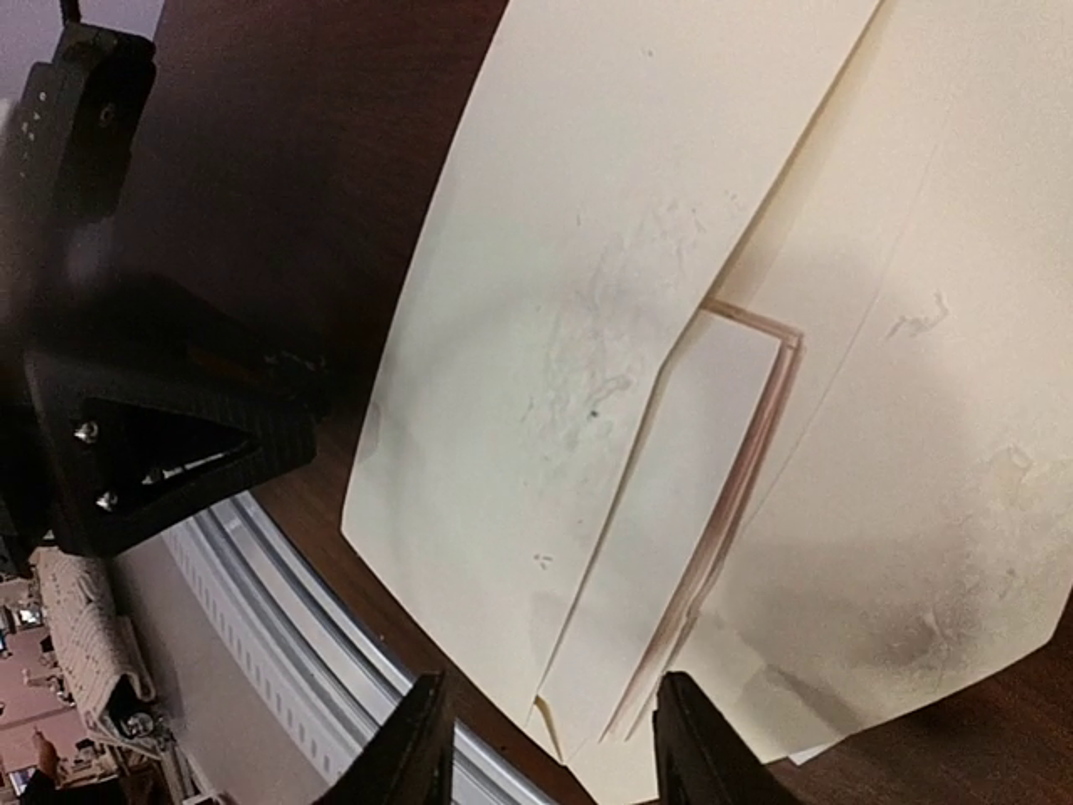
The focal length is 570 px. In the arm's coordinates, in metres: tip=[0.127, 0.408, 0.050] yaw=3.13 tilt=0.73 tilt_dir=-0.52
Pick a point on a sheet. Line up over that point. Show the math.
Sheet: at (631, 129)
Going straight down, the gripper lands at: (648, 630)
Gap right in the image ≈ -0.002 m
Gap up in the image ≈ 0.110 m
Image right, in the arm's axes = (cos(yaw), sin(yaw)) = (cos(3.13), sin(3.13)) = (-1.000, 0.012)
Image up, in the arm's axes = (-sin(yaw), cos(yaw)) = (-0.012, -1.000)
Move = gap right · image right + gap up · image up = -0.002 · (-1.000, 0.012) + 0.110 · (-0.012, -1.000) = (0.001, -0.110) m
Target = tip + move = (0.127, 0.408) + (0.001, -0.110) = (0.128, 0.298) m
Distance to move = √(0.001² + (-0.110)²) = 0.110 m
Lined up to begin with (within 0.02 m)? 0.110 ≥ 0.02, so no
